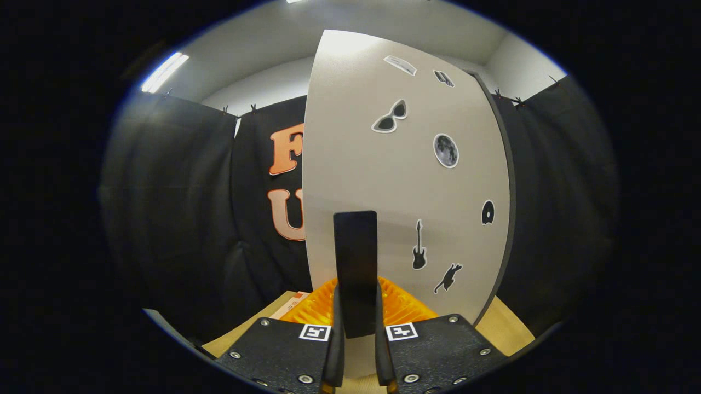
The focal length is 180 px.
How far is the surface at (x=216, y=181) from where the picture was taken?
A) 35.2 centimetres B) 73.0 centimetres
B

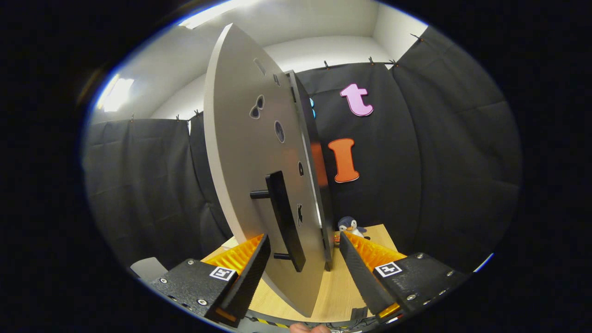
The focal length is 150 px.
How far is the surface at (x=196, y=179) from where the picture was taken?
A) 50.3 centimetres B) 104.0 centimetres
B

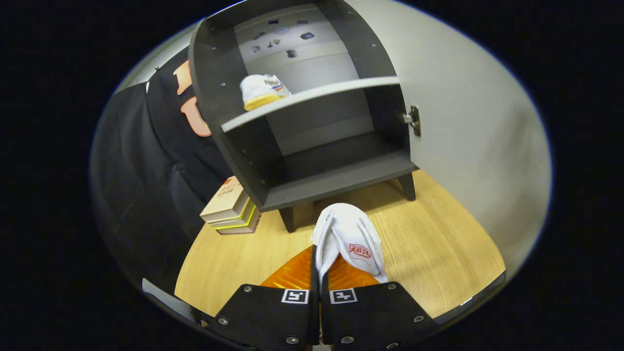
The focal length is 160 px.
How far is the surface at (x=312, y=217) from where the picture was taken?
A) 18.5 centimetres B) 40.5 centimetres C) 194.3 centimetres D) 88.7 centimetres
B

